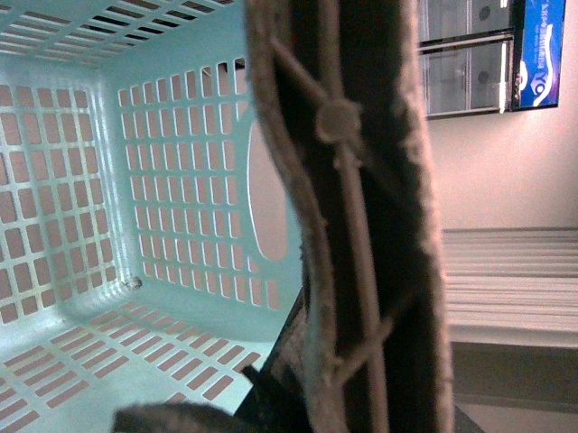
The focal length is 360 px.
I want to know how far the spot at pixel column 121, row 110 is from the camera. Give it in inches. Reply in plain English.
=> Along the camera's viewing axis, the spot at pixel column 121, row 110 is 12.2 inches out.
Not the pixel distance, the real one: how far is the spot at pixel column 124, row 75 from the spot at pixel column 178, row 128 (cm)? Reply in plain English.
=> The spot at pixel column 124, row 75 and the spot at pixel column 178, row 128 are 6.1 centimeters apart.
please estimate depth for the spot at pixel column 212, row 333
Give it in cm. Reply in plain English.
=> The spot at pixel column 212, row 333 lies at roughly 29.0 centimeters from the camera.
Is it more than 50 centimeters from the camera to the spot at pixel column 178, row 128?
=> nope
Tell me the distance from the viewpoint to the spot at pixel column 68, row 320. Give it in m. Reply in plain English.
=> The depth of the spot at pixel column 68, row 320 is 0.308 meters.
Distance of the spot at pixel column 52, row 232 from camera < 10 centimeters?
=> nope
